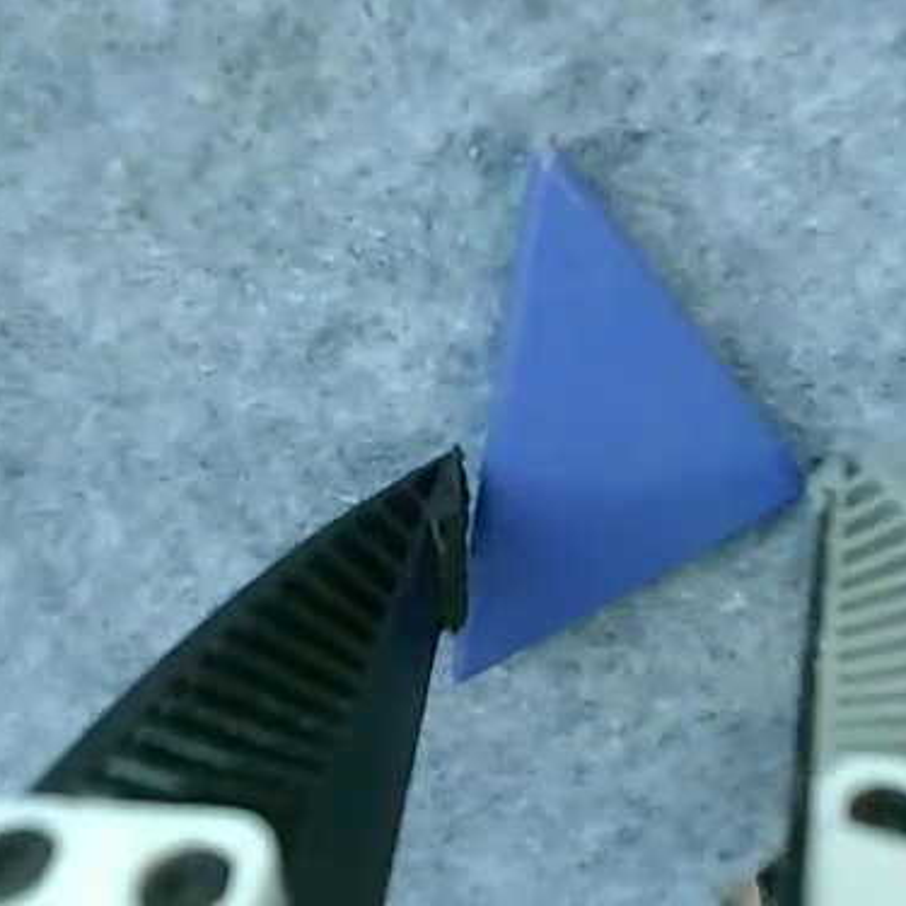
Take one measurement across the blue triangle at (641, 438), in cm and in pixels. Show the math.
Physical size ≈ 3.3 cm
Endpoints: (492, 414), (795, 464)
Size in pixels = √((795 − 492)² + (464 − 414)²) = 307 px
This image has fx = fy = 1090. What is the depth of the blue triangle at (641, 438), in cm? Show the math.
Distance from the camera = focal length × physical size ÷ size in pixels = 1090 × 3.3 ÷ 307 = 11.7 cm
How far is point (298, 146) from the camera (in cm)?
10.8
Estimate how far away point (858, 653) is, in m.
0.091
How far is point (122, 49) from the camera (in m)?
0.103
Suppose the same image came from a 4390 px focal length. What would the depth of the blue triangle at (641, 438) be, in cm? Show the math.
Distance from the camera = focal length × physical size ÷ size in pixels = 4390 × 3.3 ÷ 307 = 47.2 cm
